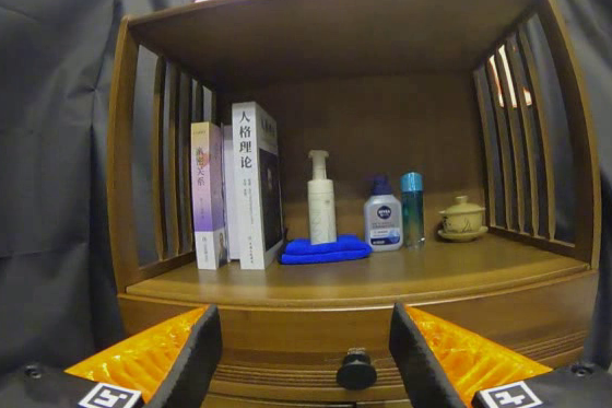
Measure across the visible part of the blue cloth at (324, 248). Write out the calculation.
True span ≈ 12.5 cm
Opposite edges: (282, 253), (367, 245)
Apparent span = √((367 - 282)² + (253 - 245)²) = 85 px
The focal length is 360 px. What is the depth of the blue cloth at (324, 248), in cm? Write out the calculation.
Depth = focal length × true span / apparent span = 360 × 12.5 / 85 = 52.9 cm
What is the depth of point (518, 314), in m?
0.290
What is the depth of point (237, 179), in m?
0.484
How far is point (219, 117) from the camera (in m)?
0.716
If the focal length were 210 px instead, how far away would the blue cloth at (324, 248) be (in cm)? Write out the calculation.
Depth = focal length × true span / apparent span = 210 × 12.5 / 85 = 30.9 cm
